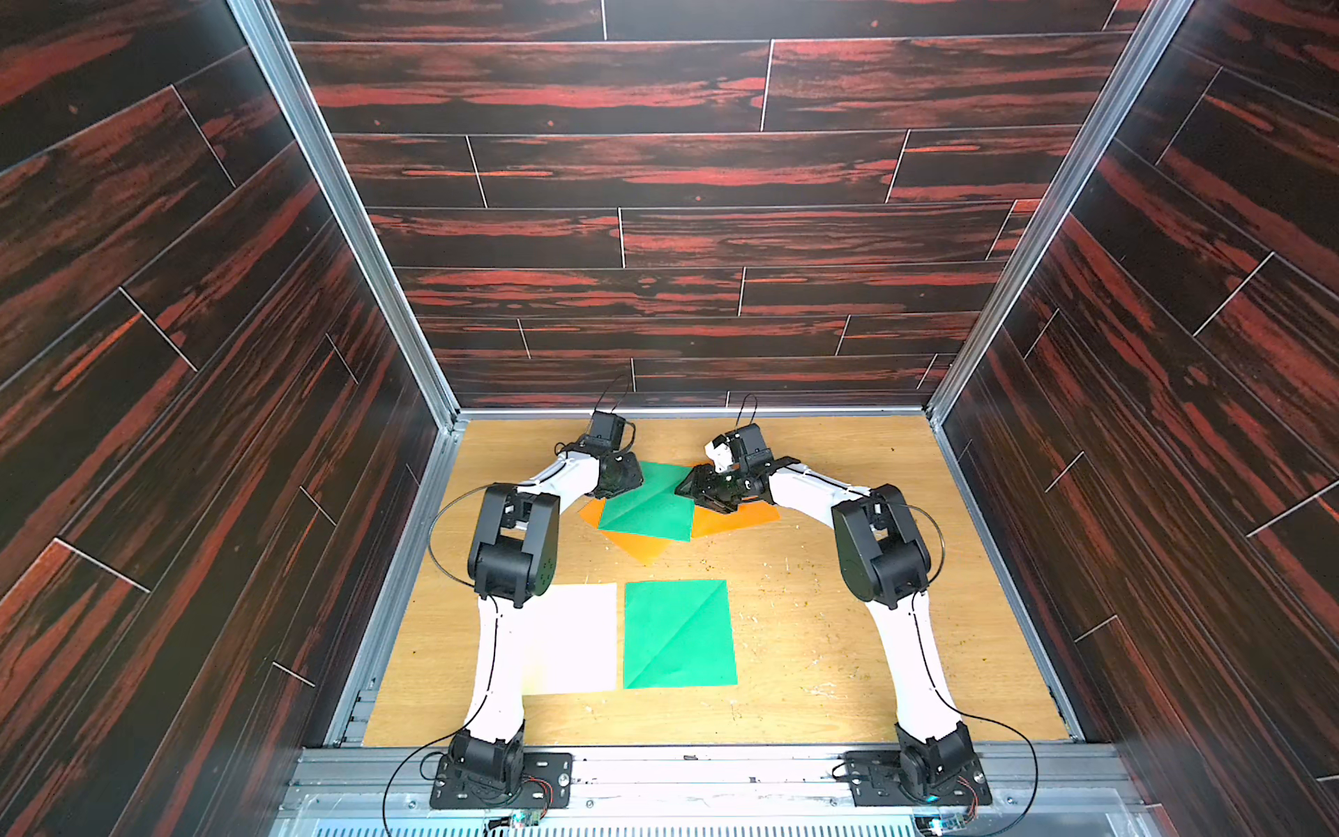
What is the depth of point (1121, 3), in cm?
67.9
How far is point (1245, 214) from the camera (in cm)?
58.8
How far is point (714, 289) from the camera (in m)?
0.99
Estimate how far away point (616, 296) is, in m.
1.00
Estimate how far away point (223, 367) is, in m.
0.64
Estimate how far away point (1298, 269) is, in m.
0.54
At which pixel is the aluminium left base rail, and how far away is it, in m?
(349, 727), 0.823 m
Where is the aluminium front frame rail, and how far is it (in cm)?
(330, 790), 74.2 cm
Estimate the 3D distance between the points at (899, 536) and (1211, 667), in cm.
41.4
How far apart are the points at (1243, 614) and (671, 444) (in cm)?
90.9
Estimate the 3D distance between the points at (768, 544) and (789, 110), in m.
0.73
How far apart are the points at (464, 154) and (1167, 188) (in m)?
1.00
